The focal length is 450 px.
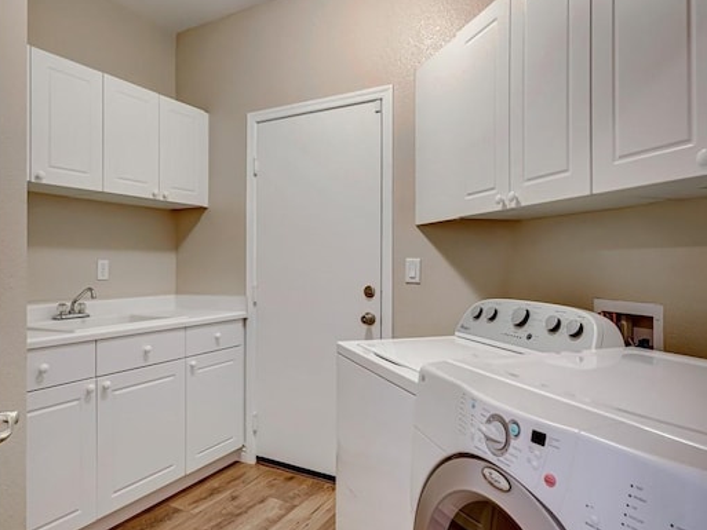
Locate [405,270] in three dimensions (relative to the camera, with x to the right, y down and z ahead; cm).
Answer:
(26, 3, 230)

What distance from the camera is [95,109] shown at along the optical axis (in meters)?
2.21

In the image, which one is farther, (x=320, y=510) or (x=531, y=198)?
(x=320, y=510)

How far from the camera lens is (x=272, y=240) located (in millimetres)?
2658

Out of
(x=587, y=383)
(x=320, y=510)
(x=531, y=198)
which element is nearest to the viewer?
(x=587, y=383)

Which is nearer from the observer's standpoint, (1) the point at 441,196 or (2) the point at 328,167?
(1) the point at 441,196

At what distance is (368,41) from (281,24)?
0.61 m

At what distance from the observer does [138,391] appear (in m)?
2.04

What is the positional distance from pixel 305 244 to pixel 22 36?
1596mm

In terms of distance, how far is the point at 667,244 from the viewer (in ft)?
4.60

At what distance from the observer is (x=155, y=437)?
2.10 m

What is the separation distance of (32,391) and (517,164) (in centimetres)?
193

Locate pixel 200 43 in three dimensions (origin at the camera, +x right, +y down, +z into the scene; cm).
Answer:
(-101, -146, 293)

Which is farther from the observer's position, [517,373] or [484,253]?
[484,253]

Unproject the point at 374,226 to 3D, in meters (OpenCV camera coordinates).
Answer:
(0.11, -0.20, 2.38)

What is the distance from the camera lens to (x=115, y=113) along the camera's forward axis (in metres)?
2.31

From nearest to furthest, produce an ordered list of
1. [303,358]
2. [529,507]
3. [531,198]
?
[529,507]
[531,198]
[303,358]

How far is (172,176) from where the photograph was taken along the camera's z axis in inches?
103

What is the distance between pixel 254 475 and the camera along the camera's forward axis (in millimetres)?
2502

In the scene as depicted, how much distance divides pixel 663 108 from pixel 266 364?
2.23m

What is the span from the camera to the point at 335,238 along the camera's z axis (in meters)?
2.48

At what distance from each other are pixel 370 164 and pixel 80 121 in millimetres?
1450

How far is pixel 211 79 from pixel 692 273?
273 centimetres
